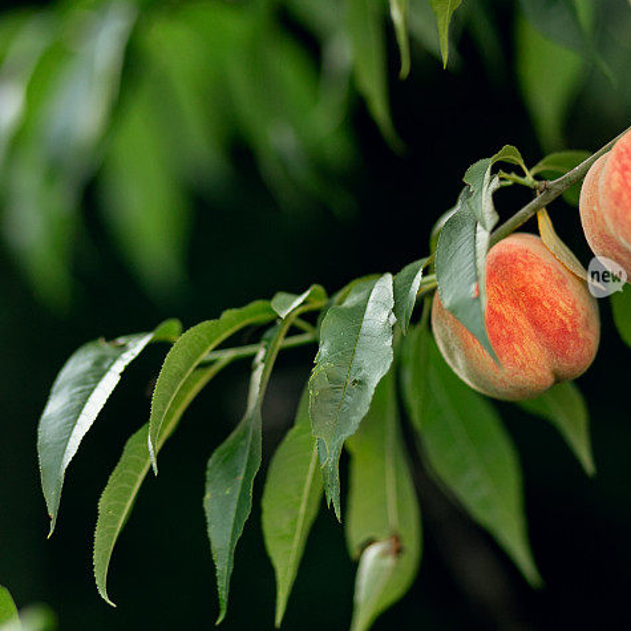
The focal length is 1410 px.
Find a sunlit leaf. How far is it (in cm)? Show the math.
Position in the image: (466, 447)
Opposite edges: (411, 335), (538, 582)
Size in the image = √((538 - 411)² + (582 - 335)²) = 278 px
Physical size ≈ 12.2 cm
Distance from the camera = focal length · physical size / size in the image = 1410 · 12.2 / 278 = 61.9 cm
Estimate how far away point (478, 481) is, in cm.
62.4
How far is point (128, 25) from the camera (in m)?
0.758
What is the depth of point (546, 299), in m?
0.496
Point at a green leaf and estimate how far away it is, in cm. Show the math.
Position in the image: (241, 461)
Opposite edges: (219, 621), (307, 291)
Size in the image = √((307 - 219)² + (621 - 291)²) = 342 px
Physical size ≈ 11.4 cm
Distance from the camera = focal length · physical size / size in the image = 1410 · 11.4 / 342 = 47.0 cm
